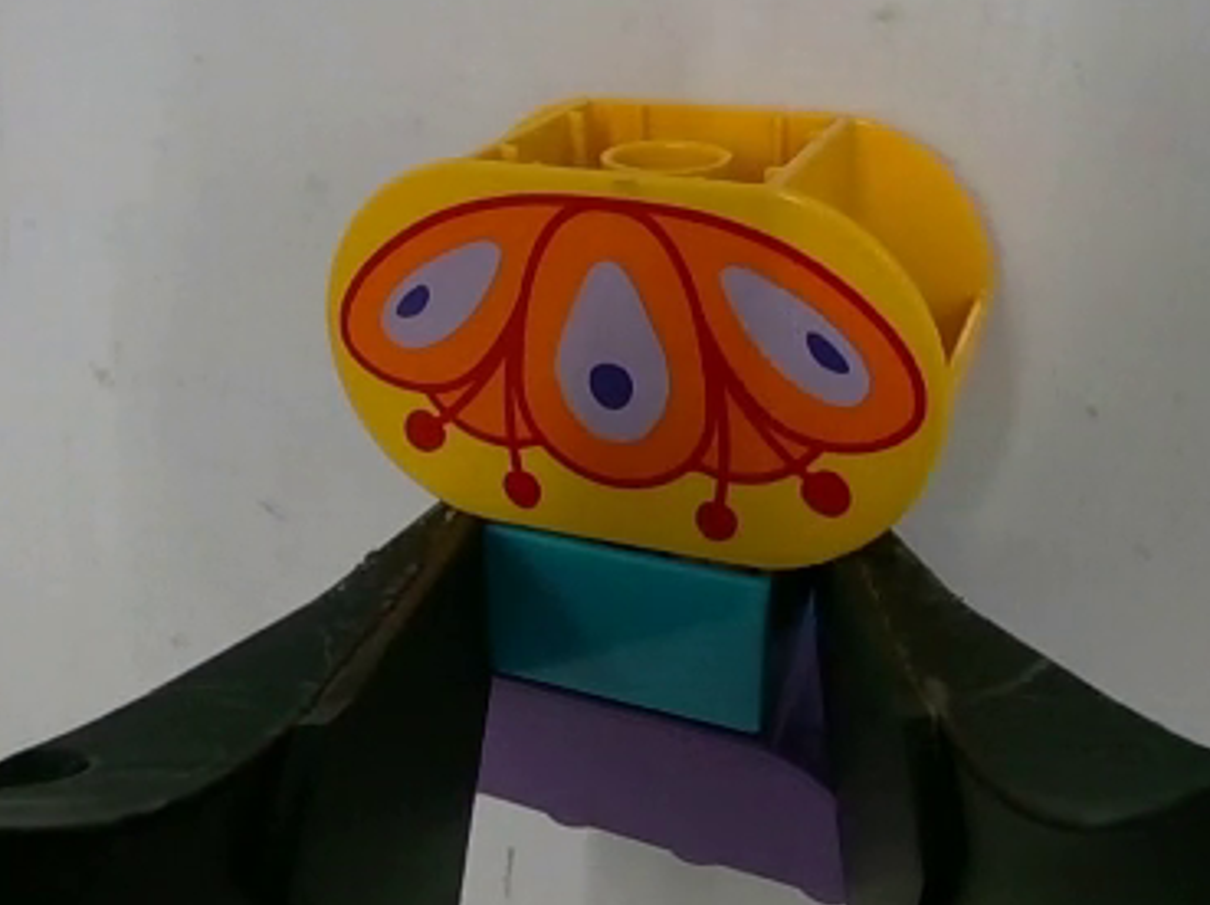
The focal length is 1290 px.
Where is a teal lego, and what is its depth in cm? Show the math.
Position in the image: (631, 627)
Edge pixels: (489, 601), (769, 656)
Size in pixels = √((769 - 489)² + (656 - 601)²) = 285 px
Real size ≈ 3.0 cm
Depth = focal length · real size / size in pixels = 1290 · 3.0 / 285 = 13.6 cm
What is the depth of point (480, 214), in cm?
11.6
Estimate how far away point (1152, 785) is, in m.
0.067
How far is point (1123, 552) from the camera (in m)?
0.152
